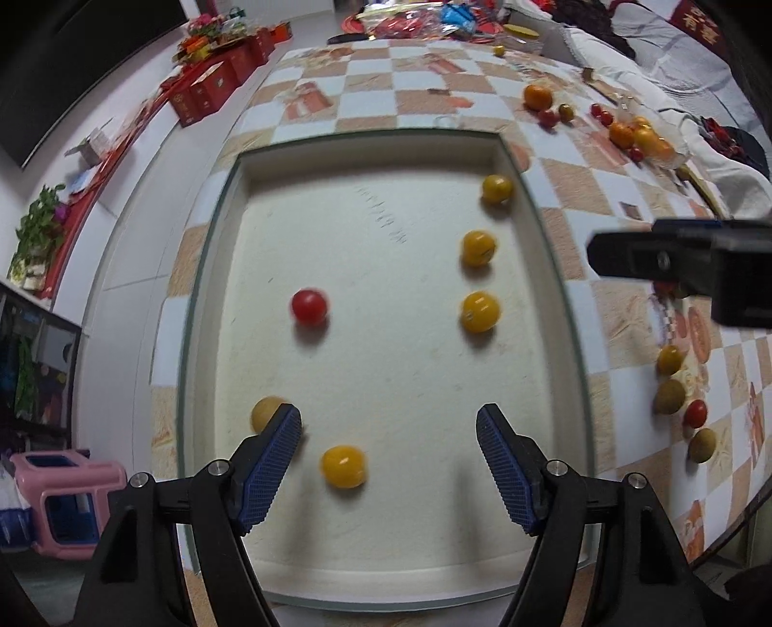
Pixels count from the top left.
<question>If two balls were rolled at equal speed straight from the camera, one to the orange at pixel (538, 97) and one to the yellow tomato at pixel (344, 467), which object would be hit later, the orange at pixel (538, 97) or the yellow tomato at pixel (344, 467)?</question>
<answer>the orange</answer>
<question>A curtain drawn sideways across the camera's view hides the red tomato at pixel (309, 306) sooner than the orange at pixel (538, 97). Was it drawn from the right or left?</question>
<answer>left</answer>
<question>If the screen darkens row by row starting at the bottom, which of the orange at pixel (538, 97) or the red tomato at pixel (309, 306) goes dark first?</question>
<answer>the red tomato</answer>
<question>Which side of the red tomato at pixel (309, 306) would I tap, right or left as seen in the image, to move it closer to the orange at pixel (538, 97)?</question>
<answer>left</answer>
